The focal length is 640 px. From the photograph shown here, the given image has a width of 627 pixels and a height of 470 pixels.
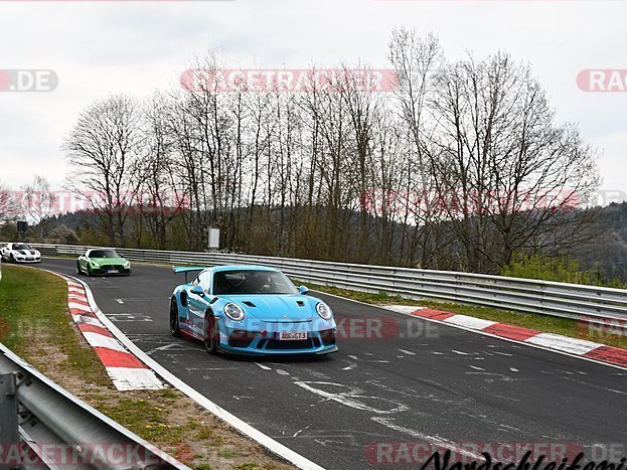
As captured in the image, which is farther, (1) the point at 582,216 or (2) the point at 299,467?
(1) the point at 582,216

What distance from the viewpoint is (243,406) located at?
6340 millimetres

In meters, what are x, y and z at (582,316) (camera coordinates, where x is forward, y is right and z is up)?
(12.94, 5.37, -1.63)

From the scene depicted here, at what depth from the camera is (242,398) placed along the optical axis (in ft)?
21.9

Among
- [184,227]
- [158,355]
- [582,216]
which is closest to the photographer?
[158,355]

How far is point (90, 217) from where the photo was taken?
6373 cm

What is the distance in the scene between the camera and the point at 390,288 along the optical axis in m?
18.7

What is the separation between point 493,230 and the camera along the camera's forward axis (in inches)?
1307

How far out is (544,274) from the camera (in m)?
20.9

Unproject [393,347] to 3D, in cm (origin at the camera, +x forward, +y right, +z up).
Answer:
(1019, 125, -178)

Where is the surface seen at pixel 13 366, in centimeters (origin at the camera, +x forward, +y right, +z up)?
(372, -174, -76)

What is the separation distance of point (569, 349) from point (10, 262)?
1519 inches

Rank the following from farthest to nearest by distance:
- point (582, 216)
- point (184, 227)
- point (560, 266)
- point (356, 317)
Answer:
point (184, 227) → point (582, 216) → point (560, 266) → point (356, 317)

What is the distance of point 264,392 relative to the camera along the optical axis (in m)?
6.96

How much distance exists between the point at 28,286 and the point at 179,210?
3102cm

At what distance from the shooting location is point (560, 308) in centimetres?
1352

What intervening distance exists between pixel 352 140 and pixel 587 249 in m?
13.7

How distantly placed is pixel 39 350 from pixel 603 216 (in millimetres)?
28113

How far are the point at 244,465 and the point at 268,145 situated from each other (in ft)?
139

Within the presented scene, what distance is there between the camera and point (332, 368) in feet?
27.4

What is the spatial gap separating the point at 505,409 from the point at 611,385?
2.24 meters

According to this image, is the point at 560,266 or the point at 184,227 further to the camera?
the point at 184,227

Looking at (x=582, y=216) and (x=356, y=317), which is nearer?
(x=356, y=317)
